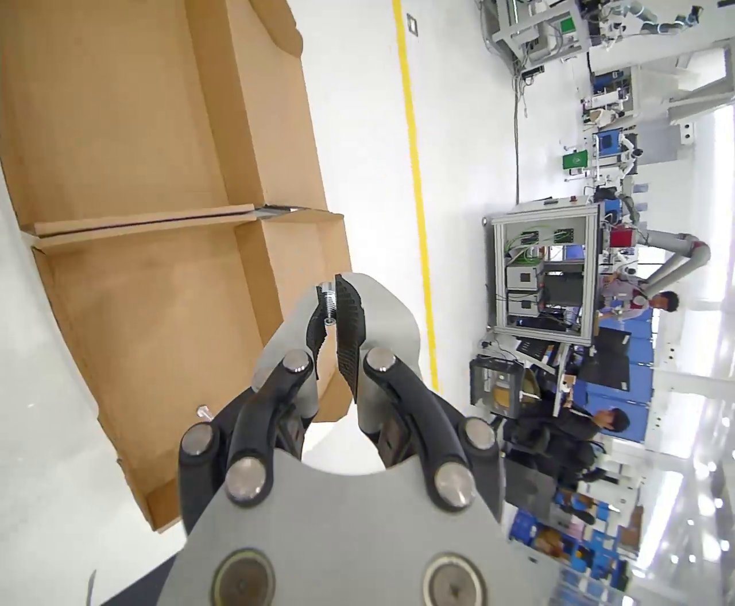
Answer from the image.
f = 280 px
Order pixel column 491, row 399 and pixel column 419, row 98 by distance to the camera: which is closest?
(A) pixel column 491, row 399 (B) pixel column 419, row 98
B
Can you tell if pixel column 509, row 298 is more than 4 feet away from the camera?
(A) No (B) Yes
B
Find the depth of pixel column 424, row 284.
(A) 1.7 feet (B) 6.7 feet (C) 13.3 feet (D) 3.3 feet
B
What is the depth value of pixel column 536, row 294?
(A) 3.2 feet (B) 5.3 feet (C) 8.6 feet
C
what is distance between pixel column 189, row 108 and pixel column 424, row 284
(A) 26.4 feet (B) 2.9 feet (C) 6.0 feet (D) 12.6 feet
C
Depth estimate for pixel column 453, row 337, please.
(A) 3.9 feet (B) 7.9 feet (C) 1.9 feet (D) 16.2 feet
B
